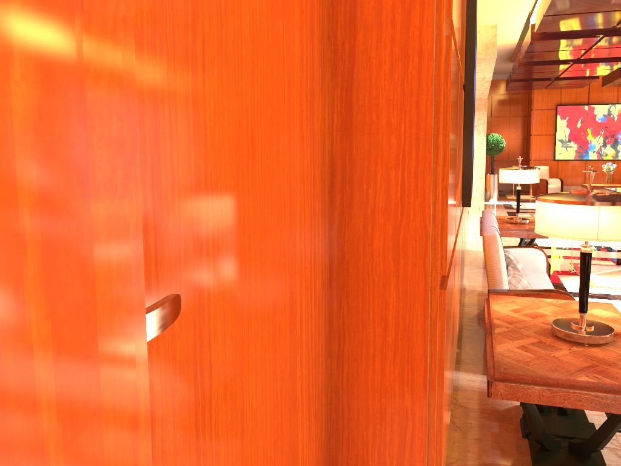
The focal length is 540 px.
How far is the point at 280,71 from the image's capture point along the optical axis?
1.28m

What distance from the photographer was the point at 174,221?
85cm

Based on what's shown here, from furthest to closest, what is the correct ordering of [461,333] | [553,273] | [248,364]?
[553,273] > [461,333] > [248,364]

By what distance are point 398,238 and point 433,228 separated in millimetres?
113

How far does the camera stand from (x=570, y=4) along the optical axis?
6.70m

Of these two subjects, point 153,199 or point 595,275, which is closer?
point 153,199

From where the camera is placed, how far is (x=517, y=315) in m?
2.88

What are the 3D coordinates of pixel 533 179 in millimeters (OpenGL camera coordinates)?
(2593, 373, -6234)

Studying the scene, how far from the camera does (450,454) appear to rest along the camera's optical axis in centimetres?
264

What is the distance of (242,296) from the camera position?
1.11 m

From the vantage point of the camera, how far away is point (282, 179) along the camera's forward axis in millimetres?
1314

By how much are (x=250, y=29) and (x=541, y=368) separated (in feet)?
5.99

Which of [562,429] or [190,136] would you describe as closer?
[190,136]

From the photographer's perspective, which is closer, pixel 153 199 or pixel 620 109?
pixel 153 199

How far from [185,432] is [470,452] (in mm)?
2185

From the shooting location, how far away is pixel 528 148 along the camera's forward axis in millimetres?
19319

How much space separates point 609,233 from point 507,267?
1926 millimetres

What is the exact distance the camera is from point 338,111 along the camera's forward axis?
5.56 ft

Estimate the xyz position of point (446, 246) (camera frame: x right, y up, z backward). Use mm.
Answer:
(435, -110, -1718)

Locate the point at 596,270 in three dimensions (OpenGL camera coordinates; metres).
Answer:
(3.54, -0.73, -6.64)

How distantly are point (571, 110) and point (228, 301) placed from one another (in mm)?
18075

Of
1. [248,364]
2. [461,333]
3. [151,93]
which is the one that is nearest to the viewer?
[151,93]

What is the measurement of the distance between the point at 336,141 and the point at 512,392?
1.24 m
